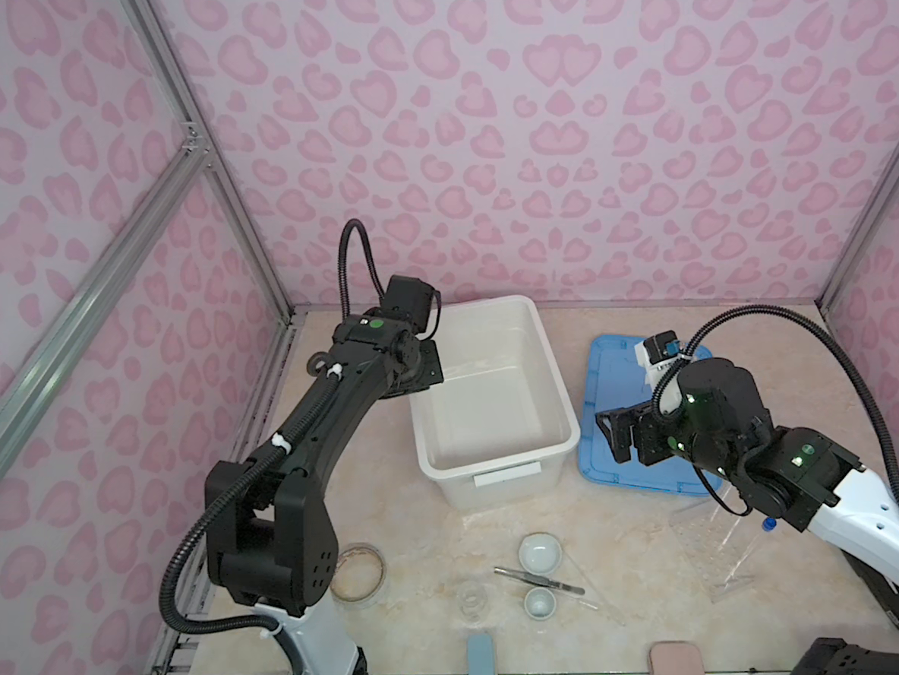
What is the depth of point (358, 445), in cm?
102.4
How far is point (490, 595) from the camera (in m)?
0.85
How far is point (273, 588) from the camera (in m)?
0.48
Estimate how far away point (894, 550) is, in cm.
46.0
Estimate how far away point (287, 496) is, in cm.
46.2
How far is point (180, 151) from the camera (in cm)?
91.0
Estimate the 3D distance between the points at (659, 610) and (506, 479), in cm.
30.8
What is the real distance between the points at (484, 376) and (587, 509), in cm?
31.9
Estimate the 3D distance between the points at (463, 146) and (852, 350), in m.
0.90
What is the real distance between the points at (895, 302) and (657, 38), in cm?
65.0
